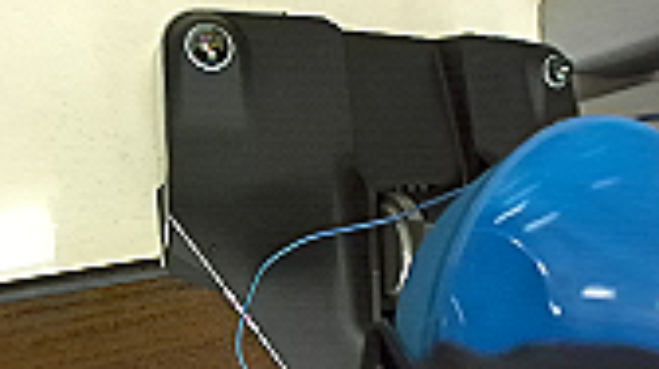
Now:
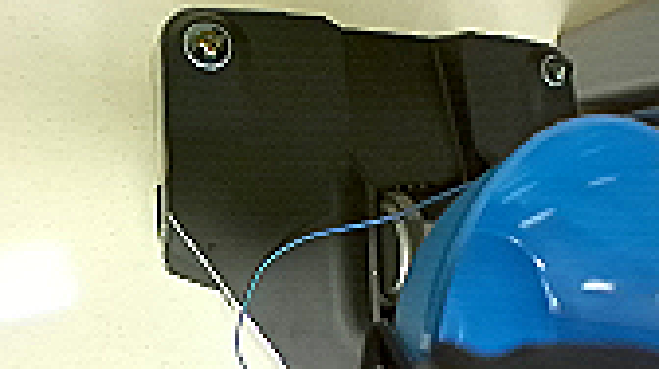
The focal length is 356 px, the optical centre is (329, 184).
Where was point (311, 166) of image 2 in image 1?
[312, 167]
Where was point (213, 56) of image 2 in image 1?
[214, 57]
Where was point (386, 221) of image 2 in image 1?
[388, 221]
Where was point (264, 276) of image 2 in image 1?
[267, 276]
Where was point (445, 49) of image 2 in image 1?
[445, 49]
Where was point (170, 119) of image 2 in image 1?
[172, 120]
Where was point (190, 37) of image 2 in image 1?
[190, 36]
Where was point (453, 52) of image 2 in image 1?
[453, 53]
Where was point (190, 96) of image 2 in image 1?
[191, 97]
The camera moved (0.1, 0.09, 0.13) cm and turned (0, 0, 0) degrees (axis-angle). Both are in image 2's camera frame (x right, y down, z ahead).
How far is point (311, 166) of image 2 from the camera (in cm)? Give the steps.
Same point in image 1: (312, 167)
Lens distortion: small
Without the rotation = (312, 167) rotated by (0, 0, 0) degrees = (312, 167)
Shift in x = 312 - 311 = 1 px, too small to triangulate
Depth: about 43.0 cm
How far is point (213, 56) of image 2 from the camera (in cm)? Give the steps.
Same point in image 1: (214, 57)
Lens distortion: small
Without the rotation = (214, 57) rotated by (0, 0, 0) degrees = (214, 57)
Shift in x = 214 - 213 = 1 px, too small to triangulate
Depth: about 41.7 cm
